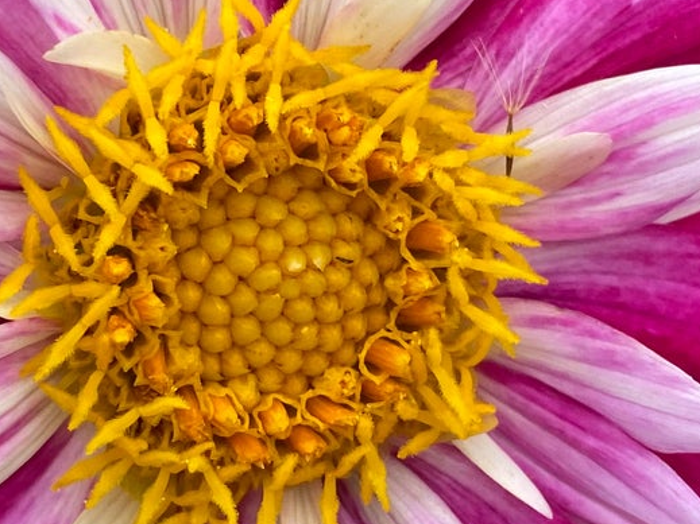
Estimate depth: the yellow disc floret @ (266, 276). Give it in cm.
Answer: 13.8 centimetres
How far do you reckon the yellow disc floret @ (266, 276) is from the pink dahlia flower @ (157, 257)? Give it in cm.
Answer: 0.8 centimetres
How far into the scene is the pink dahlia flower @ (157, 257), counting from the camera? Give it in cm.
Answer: 13.4 centimetres
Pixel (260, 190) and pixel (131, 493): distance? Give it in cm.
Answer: 2.0 centimetres
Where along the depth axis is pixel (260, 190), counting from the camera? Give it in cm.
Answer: 13.7 centimetres
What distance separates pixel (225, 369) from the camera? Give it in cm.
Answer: 13.4 centimetres
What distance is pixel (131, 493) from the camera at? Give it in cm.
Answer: 13.4 centimetres
